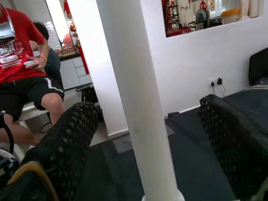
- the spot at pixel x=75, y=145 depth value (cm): 7
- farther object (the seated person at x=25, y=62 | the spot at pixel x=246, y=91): seated person at x=25, y=62
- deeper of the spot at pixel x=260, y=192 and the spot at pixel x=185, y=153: spot at pixel x=185, y=153
